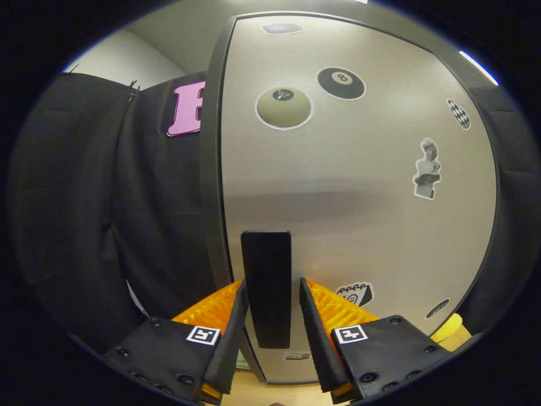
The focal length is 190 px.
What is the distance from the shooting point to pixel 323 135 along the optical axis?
11.6 cm

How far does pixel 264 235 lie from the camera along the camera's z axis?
11.6 centimetres

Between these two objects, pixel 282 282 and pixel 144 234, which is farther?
pixel 144 234

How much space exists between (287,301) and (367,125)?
0.168m

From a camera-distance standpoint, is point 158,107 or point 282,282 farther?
point 158,107

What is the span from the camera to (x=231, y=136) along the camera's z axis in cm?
12.2

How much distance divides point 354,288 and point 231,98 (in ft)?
0.687

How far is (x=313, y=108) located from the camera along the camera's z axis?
0.117 metres

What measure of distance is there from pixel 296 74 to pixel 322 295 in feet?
0.639

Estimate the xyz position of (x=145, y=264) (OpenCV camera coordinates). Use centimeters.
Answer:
(-56.4, 30.7, 62.4)

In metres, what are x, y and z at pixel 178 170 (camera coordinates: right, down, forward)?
(-0.381, -0.154, 0.665)

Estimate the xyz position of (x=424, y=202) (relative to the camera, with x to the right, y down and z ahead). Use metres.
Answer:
(0.137, -0.001, 0.117)

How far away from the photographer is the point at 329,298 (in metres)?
0.098

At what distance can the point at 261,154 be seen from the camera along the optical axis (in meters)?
0.122

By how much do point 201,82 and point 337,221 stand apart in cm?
93.1

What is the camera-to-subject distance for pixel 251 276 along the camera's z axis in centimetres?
11.9

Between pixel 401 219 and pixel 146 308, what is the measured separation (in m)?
1.105

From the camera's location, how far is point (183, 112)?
0.620 metres

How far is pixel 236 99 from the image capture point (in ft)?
0.393

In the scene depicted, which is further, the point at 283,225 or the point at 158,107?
the point at 158,107
